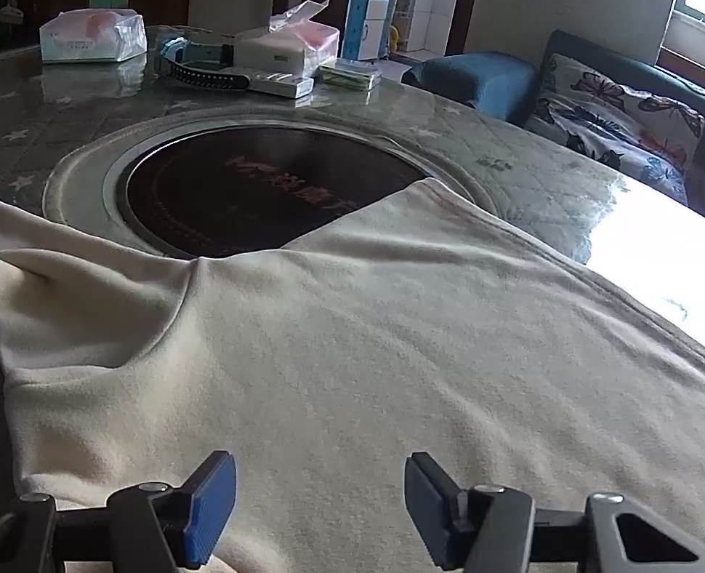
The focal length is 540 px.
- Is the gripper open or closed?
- The gripper is open.
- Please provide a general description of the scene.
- A cream-coloured garment is spread across a table that has a dark circular panel set into its surface. Packs of tissues and a few small items rest towards the far side of the table. A blue sofa with a butterfly-patterned cushion stands in the background.
- Quick sanity check: the spot at pixel column 176, row 33 more than 1 m out from the camera? Answer yes or no.
- No
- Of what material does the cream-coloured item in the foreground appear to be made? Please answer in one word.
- Fabric
- Along the viewing direction, how far away is the dark round hotplate at column 262, row 193?
- Around 0.359 m
- For this photo, is the spot at pixel column 348, row 411 or the tissue box at column 291, row 48 closer to the camera?
- The spot at pixel column 348, row 411
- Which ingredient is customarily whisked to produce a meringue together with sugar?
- Egg whites
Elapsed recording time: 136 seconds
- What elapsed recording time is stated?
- The stated elapsed recording time is 136 seconds.
